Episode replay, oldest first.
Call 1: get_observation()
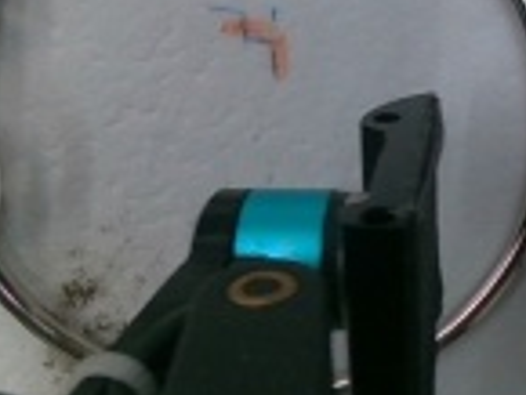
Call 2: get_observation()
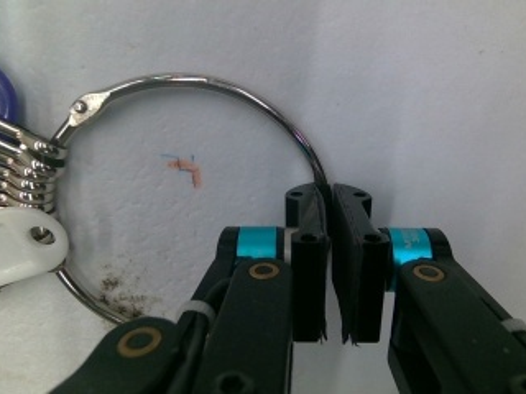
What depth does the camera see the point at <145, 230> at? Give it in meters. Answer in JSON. {"answer_m": 0.116}
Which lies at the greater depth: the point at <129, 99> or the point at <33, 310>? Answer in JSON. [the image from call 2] {"answer": "point at <33, 310>"}
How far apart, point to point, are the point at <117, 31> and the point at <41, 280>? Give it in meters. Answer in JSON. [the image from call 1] {"answer_m": 0.042}
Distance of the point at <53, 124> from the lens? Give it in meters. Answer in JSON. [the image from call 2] {"answer_m": 0.106}
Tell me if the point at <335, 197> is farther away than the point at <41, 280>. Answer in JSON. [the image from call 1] {"answer": false}
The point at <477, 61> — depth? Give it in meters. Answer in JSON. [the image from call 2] {"answer_m": 0.089}
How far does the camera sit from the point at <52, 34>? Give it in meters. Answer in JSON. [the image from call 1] {"answer_m": 0.119}
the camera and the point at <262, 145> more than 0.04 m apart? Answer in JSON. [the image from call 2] {"answer": true}
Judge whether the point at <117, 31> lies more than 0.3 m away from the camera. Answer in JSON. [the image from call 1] {"answer": false}
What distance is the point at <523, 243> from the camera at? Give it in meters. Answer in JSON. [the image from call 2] {"answer_m": 0.106}
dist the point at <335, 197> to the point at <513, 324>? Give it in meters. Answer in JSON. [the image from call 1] {"answer_m": 0.054}
